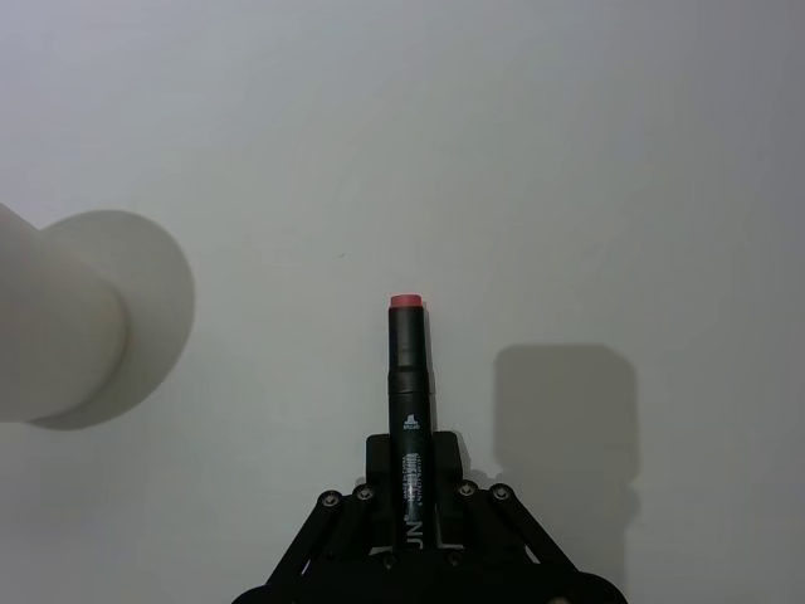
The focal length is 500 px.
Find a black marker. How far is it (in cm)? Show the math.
Position in the image: (409, 380)
Edge pixels: (390, 422), (430, 420)
Apparent span = sqrt((430 - 390)^2 + (422 - 420)^2) = 40 px
True span: about 1.2 cm
Depth = focal length * true span / apparent span = 500 * 1.2 / 40 = 15.0 cm
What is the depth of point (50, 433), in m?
0.193
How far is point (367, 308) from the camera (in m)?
0.198
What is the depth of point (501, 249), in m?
0.202
